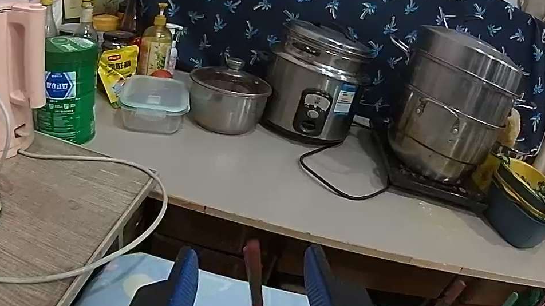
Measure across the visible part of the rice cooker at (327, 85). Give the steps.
Actual span ≈ 21.8 cm
Endpoints: (269, 72), (360, 93)
Span in the image = √((360 - 269)² + (93 - 72)²) = 93 px
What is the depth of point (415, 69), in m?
0.70
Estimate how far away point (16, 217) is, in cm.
37.9
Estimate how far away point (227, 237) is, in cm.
63.0
